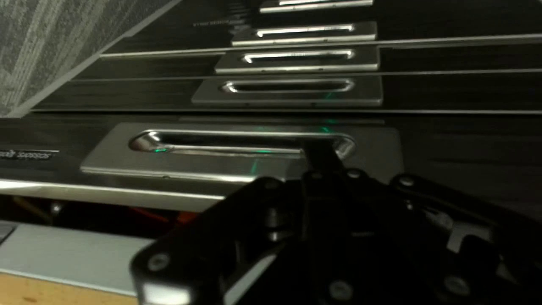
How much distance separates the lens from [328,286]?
0.225 feet

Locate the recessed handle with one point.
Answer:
(237, 163)

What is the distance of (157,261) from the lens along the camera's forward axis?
0.274 ft
